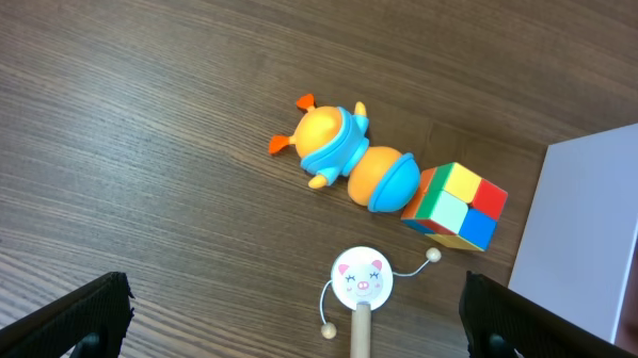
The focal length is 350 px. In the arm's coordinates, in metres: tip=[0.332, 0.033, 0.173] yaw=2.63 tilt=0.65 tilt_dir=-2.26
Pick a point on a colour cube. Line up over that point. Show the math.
Colour cube: pixel (453, 209)
Spot straight below the gripper: (264, 250)
Gap right in the image: about 0.135 m
Gap up in the image: about 0.033 m
Image right, in the arm's axes = (cos(yaw), sin(yaw)) = (cos(2.63), sin(2.63)) = (-0.872, 0.490)
Image up, in the arm's axes = (-sin(yaw), cos(yaw)) = (-0.490, -0.872)
Move = gap right * image right + gap up * image up = 0.135 * (-0.872, 0.490) + 0.033 * (-0.490, -0.872) = (-0.134, 0.037) m
New position = tip + move = (0.332, 0.033) + (-0.134, 0.037) = (0.198, 0.070) m
Distance to move = sqrt((-0.134)^2 + 0.037^2) = 0.139 m
Lined up already (within 0.02 m)? 0.139 >= 0.02, so no
